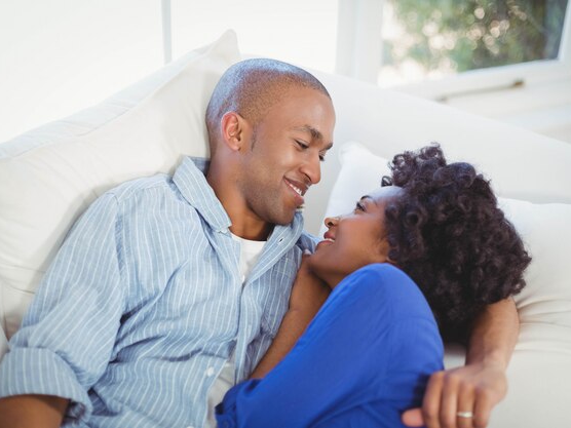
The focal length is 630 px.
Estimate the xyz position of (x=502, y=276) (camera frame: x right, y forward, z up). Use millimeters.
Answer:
(373, 1081, -108)

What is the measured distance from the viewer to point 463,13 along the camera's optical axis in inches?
96.9

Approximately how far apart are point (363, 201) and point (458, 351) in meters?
0.32

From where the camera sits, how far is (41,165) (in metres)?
1.10

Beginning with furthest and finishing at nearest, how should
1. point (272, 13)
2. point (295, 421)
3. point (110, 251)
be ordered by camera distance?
point (272, 13) > point (110, 251) > point (295, 421)

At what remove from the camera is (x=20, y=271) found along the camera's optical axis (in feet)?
3.52

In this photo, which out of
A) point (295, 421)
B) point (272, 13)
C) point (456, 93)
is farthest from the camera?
point (456, 93)

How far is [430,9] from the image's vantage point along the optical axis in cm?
240

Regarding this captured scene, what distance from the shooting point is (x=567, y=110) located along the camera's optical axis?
8.27 feet

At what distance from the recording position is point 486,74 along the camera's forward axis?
249 centimetres

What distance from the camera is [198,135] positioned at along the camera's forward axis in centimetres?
134

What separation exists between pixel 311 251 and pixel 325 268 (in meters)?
0.17

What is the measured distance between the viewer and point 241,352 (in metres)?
1.11

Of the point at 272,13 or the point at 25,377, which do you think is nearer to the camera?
the point at 25,377

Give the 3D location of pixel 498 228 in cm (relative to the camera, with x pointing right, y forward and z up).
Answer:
(37, 109, -2)

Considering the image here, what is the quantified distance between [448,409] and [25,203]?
75cm

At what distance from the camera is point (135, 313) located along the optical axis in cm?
108

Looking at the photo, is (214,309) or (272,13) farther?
(272,13)

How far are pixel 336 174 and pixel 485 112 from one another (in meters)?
1.12

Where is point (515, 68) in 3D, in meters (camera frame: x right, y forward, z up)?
(0.93, 2.56, 0.59)

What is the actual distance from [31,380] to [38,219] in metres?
0.29

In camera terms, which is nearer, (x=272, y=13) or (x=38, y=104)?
(x=38, y=104)

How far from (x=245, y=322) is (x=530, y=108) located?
1.83 metres
